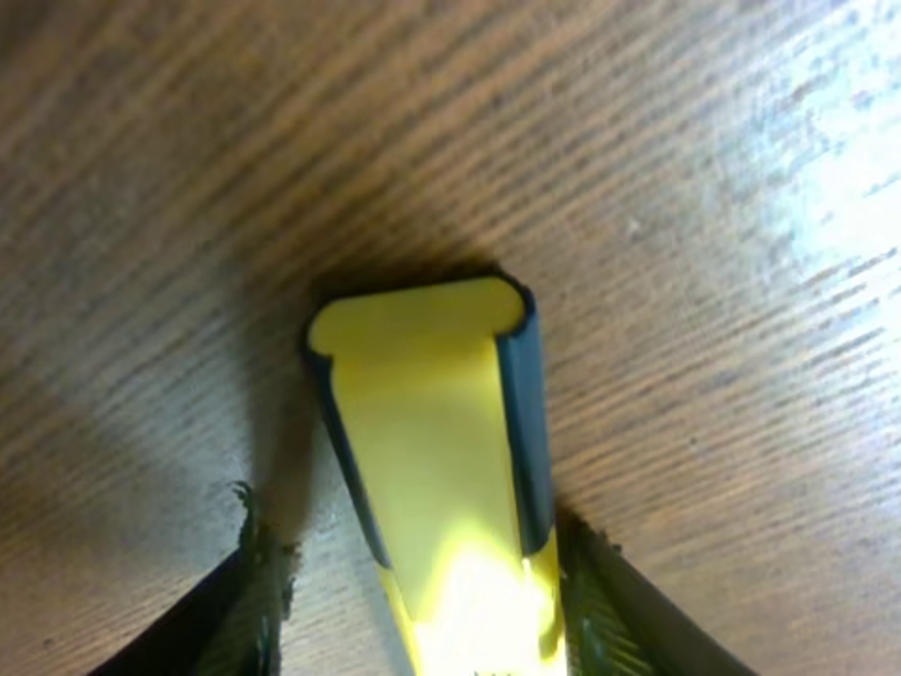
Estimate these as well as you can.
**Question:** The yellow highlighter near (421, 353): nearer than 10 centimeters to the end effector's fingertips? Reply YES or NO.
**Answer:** YES

